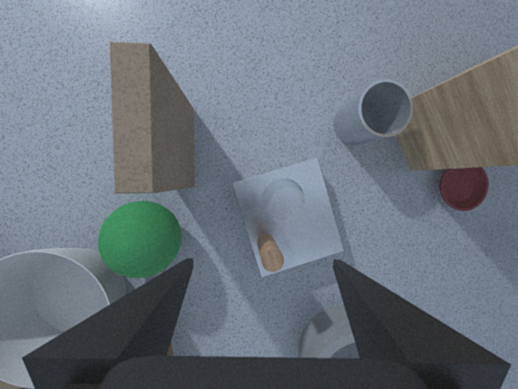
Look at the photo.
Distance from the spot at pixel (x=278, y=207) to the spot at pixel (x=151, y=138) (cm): 14.3
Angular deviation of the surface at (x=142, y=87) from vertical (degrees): 90
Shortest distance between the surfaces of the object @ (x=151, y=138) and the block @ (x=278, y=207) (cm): 3.8
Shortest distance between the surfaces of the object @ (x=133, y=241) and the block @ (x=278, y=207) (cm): 5.7
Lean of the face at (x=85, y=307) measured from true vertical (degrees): 90
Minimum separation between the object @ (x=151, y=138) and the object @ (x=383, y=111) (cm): 14.2
